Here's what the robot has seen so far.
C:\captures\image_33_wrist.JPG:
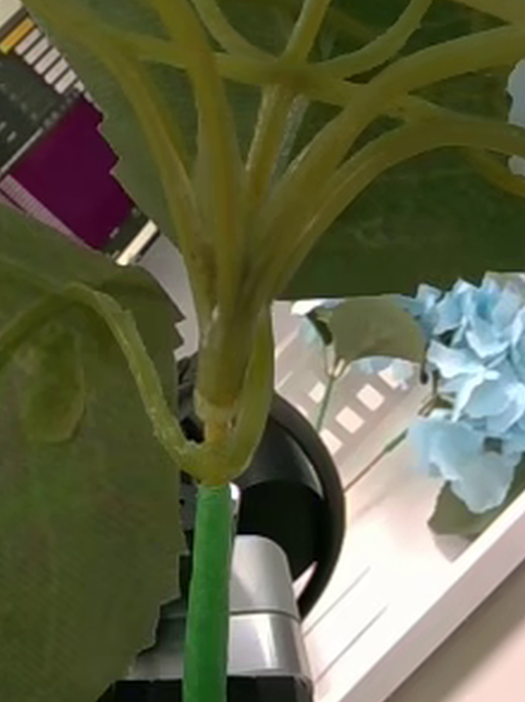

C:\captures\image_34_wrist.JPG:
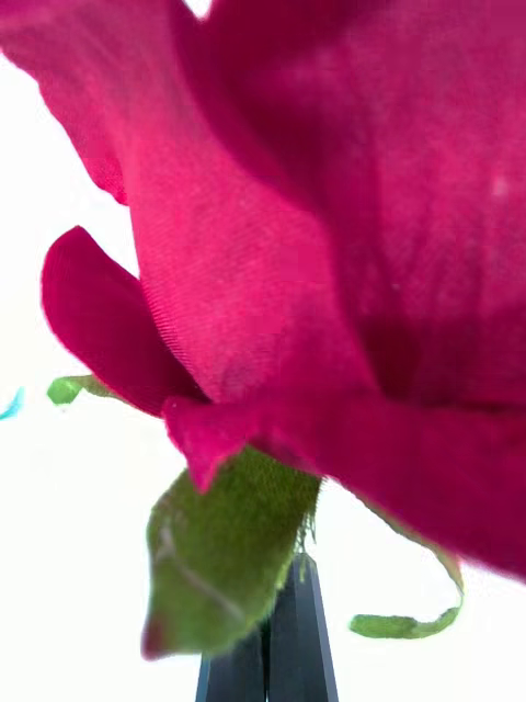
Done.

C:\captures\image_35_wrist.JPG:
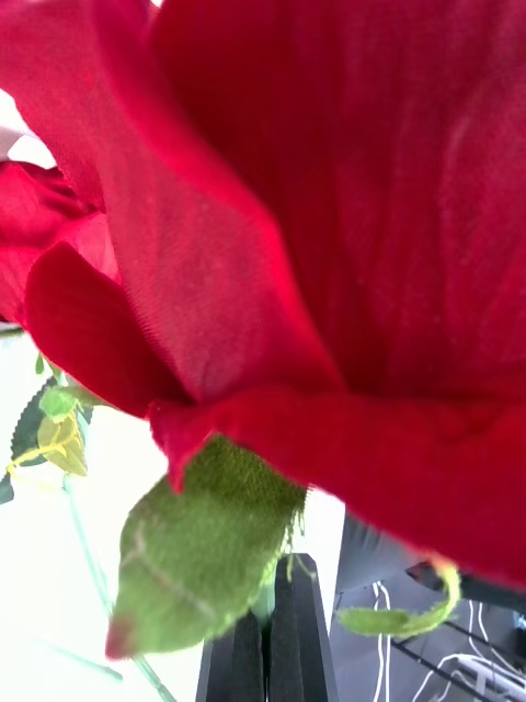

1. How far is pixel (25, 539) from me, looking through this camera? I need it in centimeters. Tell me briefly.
About 21.1 cm.
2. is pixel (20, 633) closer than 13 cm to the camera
No
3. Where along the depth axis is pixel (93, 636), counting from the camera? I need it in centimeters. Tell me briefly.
It's about 24.0 cm away.
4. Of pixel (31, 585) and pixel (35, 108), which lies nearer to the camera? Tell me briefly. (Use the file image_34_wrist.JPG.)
Looks like pixel (35, 108).
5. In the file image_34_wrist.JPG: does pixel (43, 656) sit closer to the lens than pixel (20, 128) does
No
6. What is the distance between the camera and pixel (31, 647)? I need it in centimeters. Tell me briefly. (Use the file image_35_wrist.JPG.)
The depth is 21.8 cm.
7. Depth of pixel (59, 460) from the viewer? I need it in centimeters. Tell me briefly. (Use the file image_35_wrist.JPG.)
I'd estimate 20.2 cm.
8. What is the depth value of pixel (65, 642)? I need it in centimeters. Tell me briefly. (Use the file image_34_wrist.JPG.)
Close to 25.0 cm.
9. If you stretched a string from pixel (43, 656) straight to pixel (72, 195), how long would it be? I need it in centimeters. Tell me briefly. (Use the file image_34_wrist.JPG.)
Looks like 26.6 cm.
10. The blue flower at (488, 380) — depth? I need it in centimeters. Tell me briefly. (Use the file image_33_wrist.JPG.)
Roughly 57.3 cm from the viewpoint.
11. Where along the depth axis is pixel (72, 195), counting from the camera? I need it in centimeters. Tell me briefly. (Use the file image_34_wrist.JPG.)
Roughly 18.7 cm from the viewpoint.
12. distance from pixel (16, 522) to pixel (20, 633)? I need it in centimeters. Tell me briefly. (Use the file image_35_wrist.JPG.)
~5.8 cm
